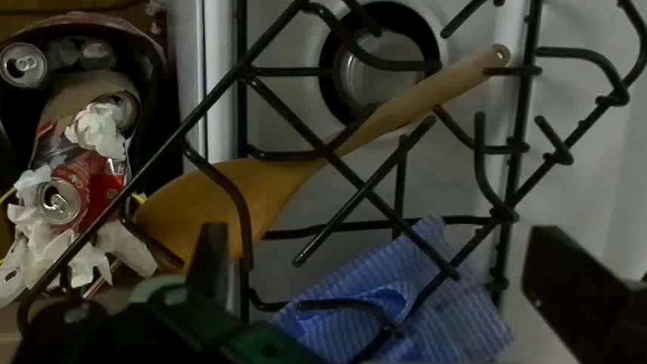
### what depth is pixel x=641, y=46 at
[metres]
about 0.469 m

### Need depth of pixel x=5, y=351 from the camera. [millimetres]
about 1178 mm

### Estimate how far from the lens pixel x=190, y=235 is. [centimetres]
about 37.9 cm

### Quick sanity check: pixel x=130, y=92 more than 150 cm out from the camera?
no

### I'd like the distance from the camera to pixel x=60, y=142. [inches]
about 24.2 in

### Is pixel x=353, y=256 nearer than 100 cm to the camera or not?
yes

